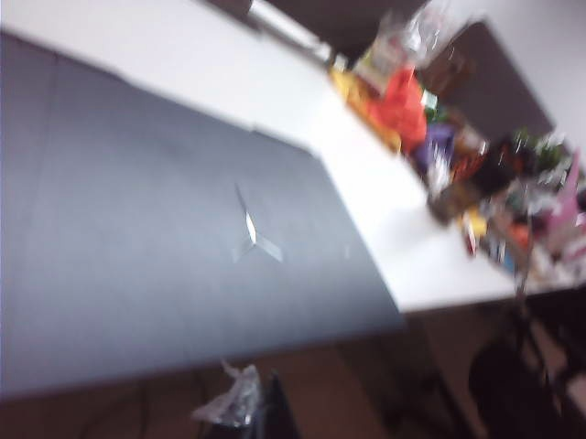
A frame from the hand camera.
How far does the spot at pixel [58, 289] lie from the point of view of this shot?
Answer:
Around 21.1 cm.
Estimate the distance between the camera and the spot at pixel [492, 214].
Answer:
Around 100.5 cm.
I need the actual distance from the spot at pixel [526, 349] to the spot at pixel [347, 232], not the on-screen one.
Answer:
Around 287.7 cm.
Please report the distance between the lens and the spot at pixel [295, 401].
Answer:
Around 129.2 cm.
